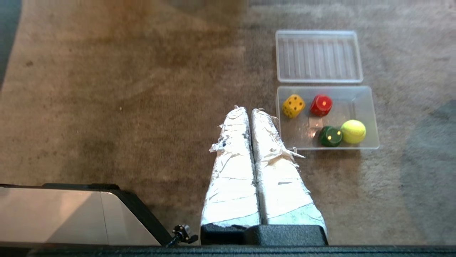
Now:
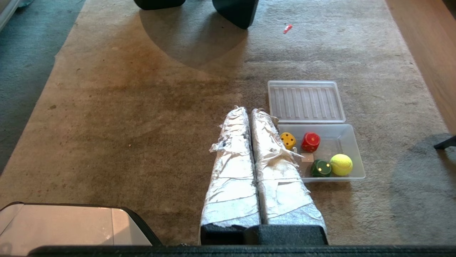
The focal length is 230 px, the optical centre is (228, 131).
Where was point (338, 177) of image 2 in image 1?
[348, 146]
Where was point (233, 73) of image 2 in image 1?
[235, 21]
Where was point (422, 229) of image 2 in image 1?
[429, 198]
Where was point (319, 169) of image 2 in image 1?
[328, 137]
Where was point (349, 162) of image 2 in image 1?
[362, 130]
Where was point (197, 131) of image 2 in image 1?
[194, 92]
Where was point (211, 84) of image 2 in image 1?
[209, 35]
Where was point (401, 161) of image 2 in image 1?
[419, 127]
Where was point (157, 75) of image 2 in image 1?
[146, 23]
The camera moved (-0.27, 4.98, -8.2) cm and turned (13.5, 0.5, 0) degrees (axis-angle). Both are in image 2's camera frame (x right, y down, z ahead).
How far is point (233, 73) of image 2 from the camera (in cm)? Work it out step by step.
Same point in image 1: (235, 21)
Lens distortion: small
With the camera's turn undone = (235, 21) rotated by (-13.5, -0.5, 0) degrees = (233, 82)
Parallax in y = 82 - 73 = 9 px, too small to triangulate
Depth by eye ≈ 94.2 cm
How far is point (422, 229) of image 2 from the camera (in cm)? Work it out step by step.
Same point in image 1: (429, 198)
Lens distortion: small
With the camera's turn undone = (429, 198) rotated by (-13.5, -0.5, 0) degrees = (446, 262)
Parallax in y = 262 - 229 = 33 px
Pixels from centre = 262 - 131 = 131 px
Depth = (focal length * move down - pixels from centre * move ahead) / parallax = (230 * 4.98 - 131 * (-8.2)) / 33 = (1145.4 - (-1074.2)) / 33 = 2219.6 / 33 = 67.3 cm
